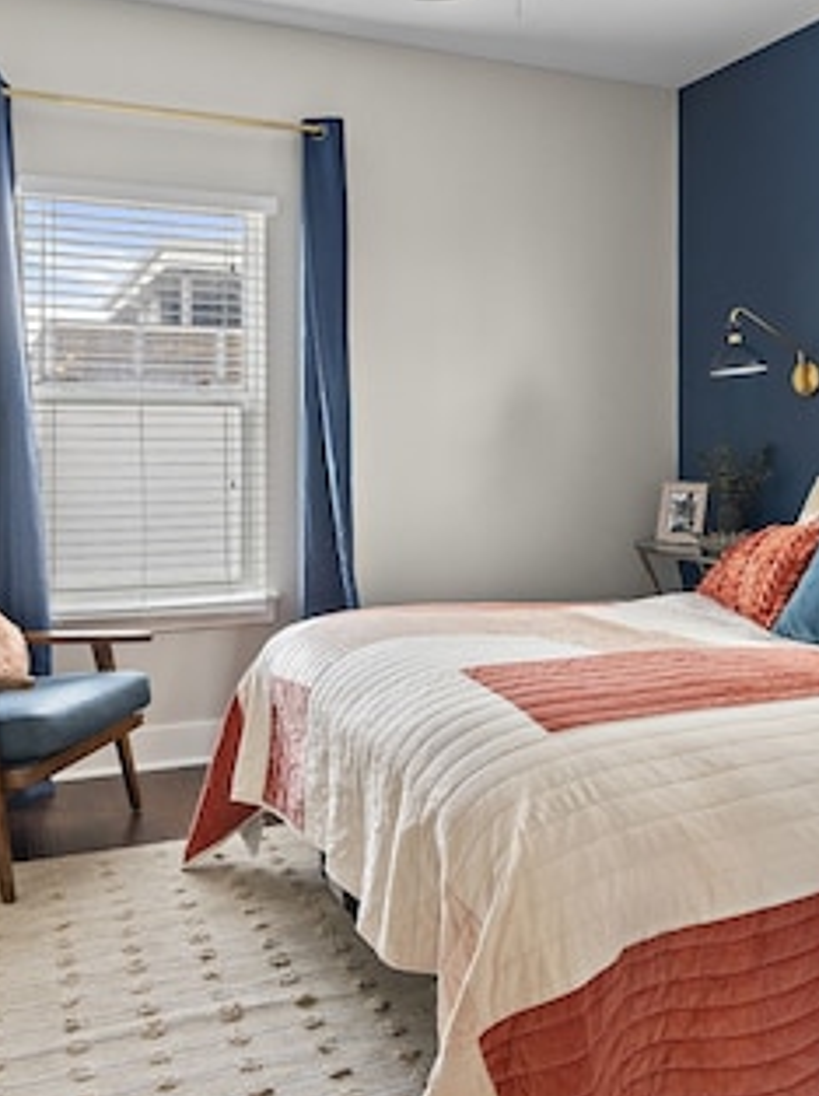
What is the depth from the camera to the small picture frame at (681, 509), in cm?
465.6
